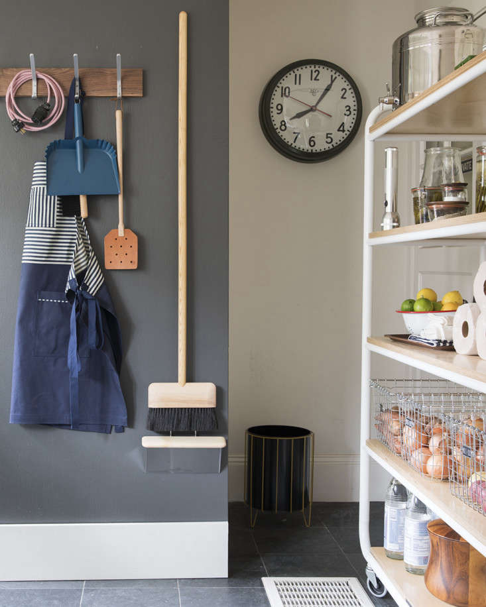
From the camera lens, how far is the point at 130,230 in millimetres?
2312

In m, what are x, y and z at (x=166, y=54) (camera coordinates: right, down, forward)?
(-0.27, -0.87, 2.30)

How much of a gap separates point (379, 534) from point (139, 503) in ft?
3.48

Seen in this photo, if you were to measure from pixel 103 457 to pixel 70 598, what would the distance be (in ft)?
1.52

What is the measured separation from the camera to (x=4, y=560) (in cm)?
232

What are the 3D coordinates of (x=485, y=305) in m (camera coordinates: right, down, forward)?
(0.60, 0.00, 1.63)

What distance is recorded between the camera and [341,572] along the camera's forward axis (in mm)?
2418

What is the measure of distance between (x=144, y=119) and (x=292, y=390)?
1509mm

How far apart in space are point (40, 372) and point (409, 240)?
1313mm

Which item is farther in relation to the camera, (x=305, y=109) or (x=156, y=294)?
(x=305, y=109)

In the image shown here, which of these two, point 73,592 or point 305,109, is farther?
point 305,109

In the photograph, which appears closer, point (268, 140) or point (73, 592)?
point (73, 592)

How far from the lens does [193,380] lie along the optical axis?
92.9 inches

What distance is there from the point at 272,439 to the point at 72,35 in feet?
5.79

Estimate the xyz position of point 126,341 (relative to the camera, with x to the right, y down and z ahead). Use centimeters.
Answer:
(-41, 13, 235)

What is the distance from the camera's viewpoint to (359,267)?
3203mm

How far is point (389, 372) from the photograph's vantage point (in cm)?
321

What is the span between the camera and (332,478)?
321 cm

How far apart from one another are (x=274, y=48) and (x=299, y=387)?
1611 mm

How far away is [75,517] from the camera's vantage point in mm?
2352

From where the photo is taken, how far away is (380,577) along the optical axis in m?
2.09
